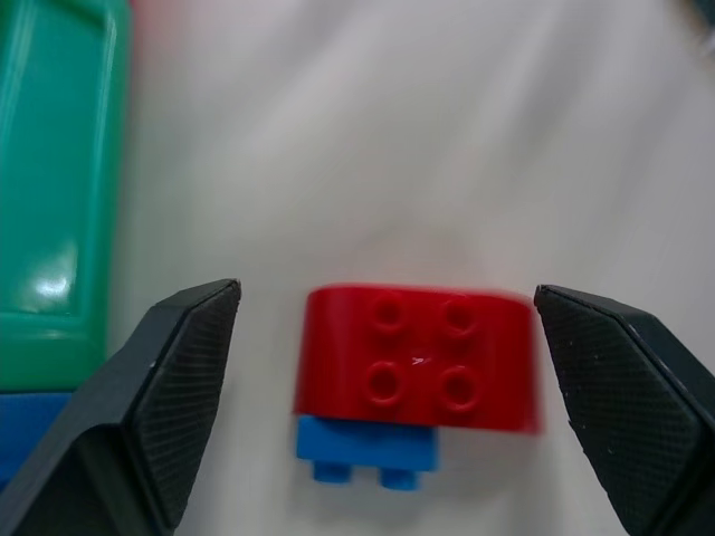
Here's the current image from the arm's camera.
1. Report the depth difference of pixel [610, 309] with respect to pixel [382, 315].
Close to -2.5 cm.
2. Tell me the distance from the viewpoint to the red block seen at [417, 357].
Close to 9.8 cm.
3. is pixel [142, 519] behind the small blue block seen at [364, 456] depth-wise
nope
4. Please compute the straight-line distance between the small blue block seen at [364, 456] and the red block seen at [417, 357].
Straight line: 2.5 cm.
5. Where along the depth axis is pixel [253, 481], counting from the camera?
Around 10.8 cm.
